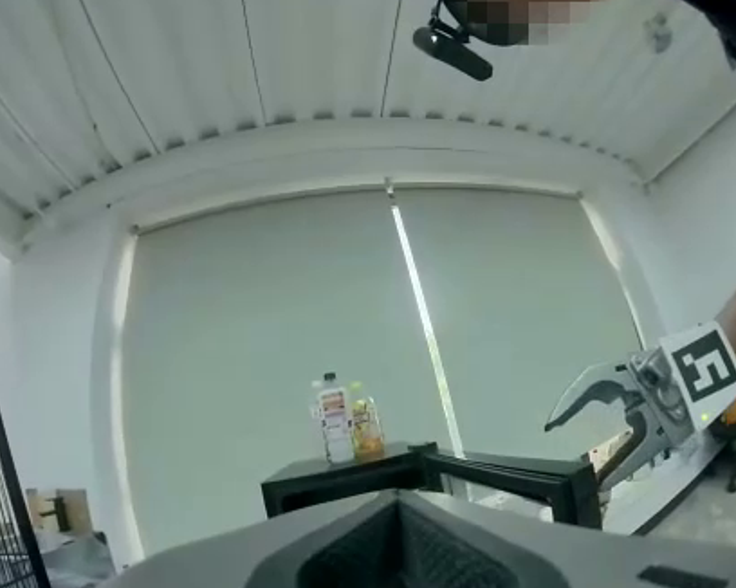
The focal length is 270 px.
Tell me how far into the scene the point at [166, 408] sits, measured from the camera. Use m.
~1.168 metres
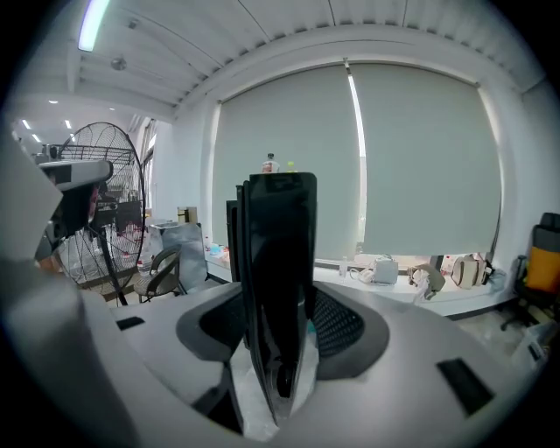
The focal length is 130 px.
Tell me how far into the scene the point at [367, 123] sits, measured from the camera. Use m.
~0.881 metres
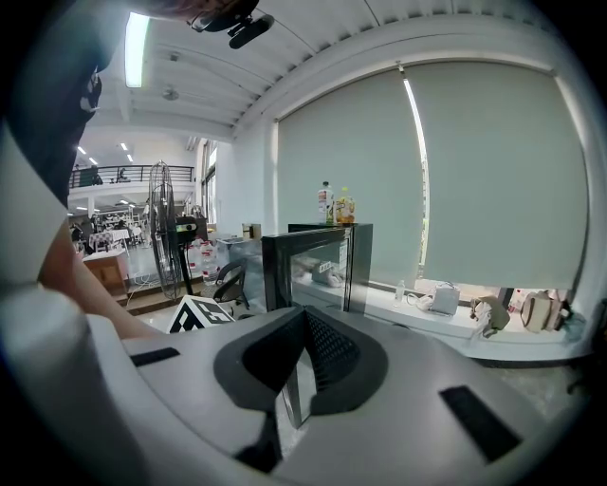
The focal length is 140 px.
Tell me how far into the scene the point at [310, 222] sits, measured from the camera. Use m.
~1.667 metres
